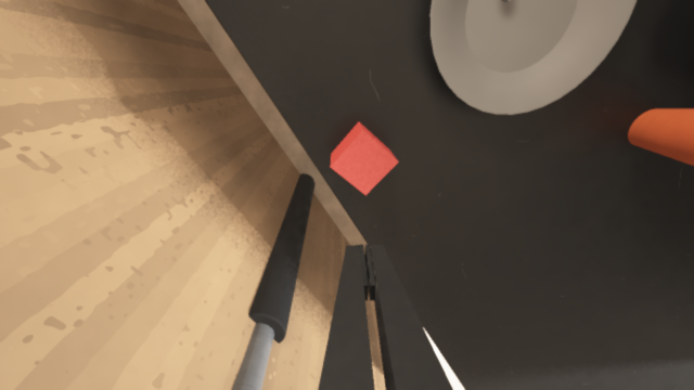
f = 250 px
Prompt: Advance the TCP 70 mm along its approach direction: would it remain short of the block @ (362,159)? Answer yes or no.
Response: Yes

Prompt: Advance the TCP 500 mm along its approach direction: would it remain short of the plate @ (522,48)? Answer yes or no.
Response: No

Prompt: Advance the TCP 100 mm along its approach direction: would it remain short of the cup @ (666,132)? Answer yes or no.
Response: Yes

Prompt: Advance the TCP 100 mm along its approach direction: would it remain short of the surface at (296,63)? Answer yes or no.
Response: Yes

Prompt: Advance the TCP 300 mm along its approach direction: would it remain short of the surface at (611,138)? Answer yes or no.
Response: No

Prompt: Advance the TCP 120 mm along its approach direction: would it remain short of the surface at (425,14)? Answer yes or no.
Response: Yes

